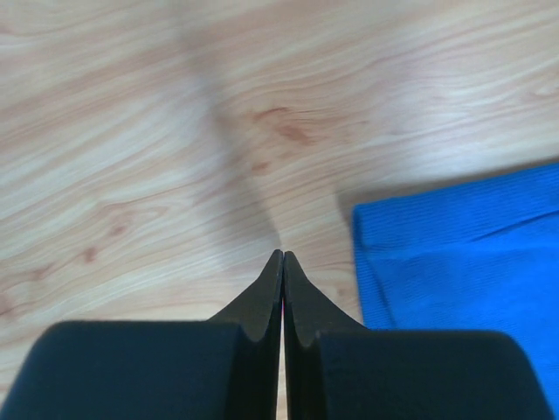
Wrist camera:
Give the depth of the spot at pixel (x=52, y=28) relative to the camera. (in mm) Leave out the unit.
127
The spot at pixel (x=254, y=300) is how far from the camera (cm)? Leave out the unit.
9.0
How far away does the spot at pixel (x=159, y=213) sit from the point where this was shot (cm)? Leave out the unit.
15.6
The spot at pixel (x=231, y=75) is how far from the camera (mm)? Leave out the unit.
131
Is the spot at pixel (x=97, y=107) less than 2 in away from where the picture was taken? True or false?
false
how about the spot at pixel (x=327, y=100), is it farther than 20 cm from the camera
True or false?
false
